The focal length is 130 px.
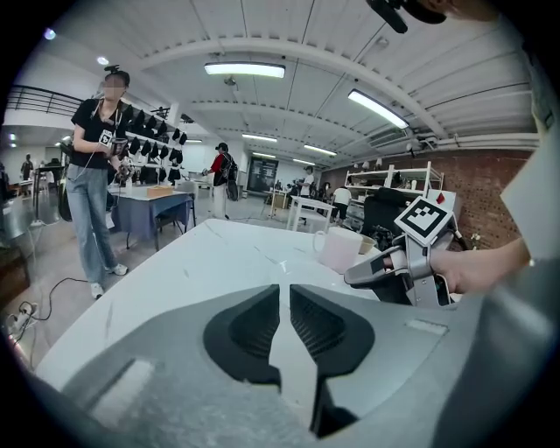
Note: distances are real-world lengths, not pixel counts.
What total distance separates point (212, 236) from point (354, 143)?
15.155 feet

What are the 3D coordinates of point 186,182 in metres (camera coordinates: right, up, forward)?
(-1.539, 0.612, 1.831)

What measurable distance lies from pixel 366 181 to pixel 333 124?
1907 mm

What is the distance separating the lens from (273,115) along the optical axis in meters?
2.933

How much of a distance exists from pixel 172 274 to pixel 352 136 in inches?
171.04

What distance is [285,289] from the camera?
210mm

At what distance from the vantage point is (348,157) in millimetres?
4605

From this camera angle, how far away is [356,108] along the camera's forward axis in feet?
6.716

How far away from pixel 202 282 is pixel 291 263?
0.607 feet

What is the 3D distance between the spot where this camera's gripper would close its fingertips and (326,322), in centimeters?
4.9

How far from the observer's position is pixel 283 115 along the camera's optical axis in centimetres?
284.5

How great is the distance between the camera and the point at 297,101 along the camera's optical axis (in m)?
2.330

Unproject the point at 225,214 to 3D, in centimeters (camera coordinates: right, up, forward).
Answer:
(-131.2, 12.6, 292.0)

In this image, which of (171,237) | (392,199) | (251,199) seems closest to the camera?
(392,199)

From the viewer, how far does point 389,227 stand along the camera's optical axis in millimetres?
1128

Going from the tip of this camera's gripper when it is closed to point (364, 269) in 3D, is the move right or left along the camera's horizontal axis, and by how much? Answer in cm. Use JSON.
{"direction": "right", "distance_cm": 12.3}

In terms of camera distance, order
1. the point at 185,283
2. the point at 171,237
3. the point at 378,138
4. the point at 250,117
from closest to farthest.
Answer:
the point at 185,283, the point at 171,237, the point at 378,138, the point at 250,117

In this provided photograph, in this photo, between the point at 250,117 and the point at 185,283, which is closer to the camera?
the point at 185,283

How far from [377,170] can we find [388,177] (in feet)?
2.311

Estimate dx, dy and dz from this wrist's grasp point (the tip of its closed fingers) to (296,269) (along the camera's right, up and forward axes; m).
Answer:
(0.022, -0.053, 0.161)

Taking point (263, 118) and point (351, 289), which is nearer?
point (351, 289)

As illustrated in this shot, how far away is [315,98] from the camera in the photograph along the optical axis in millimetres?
2109

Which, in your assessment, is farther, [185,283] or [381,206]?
[381,206]

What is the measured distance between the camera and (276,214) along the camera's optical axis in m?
4.013

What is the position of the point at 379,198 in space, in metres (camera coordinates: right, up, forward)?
(1.037, 0.236, 1.222)

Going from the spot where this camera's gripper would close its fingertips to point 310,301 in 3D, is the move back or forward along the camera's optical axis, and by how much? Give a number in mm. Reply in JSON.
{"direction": "back", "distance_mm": 36}

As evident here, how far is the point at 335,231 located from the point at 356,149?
5.033 metres
